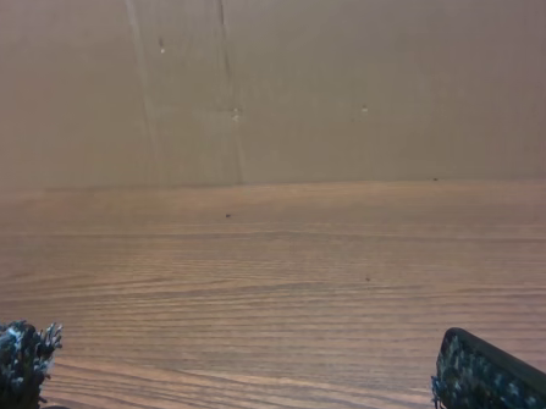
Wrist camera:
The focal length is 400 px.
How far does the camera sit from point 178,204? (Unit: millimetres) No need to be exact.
Roughly 602 millimetres
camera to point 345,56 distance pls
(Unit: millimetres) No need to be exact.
Roughly 551 millimetres
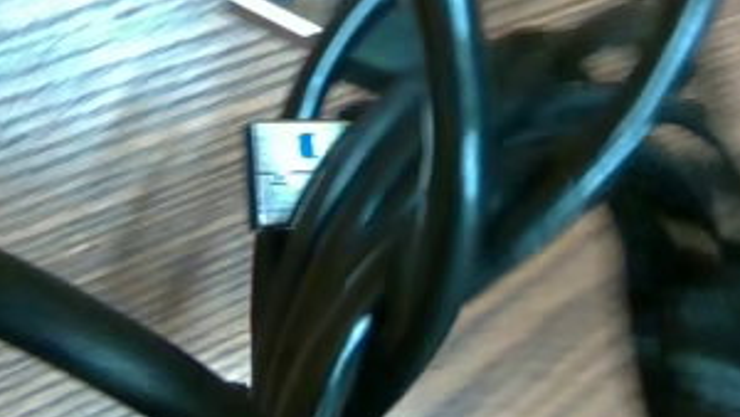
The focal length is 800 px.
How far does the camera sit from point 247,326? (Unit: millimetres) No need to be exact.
Roughly 183 millimetres
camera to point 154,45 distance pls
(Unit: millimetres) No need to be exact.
Roughly 173 millimetres
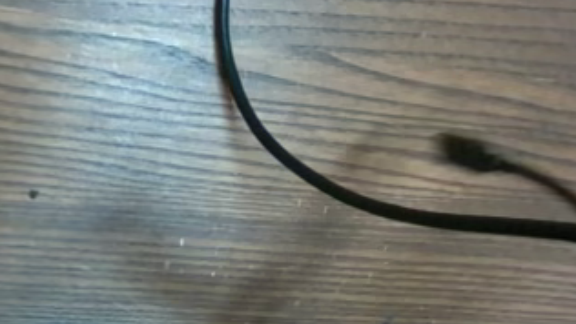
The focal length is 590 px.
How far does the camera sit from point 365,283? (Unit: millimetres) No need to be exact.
Roughly 277 millimetres
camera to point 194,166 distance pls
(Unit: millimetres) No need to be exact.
Roughly 239 millimetres
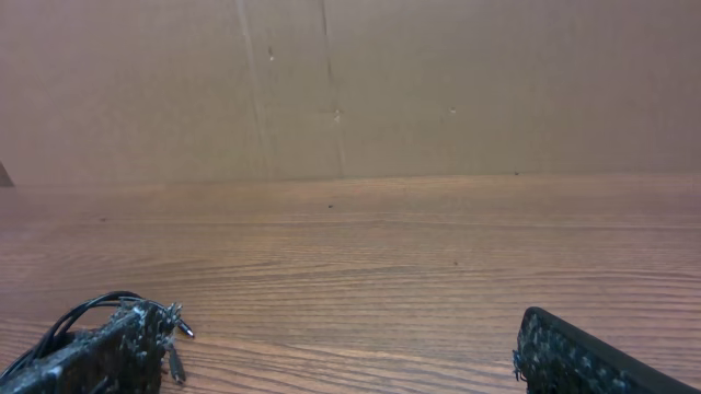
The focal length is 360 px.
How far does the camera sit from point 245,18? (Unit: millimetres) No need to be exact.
Roughly 577 millimetres
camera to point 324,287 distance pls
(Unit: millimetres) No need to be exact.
Roughly 388 millimetres
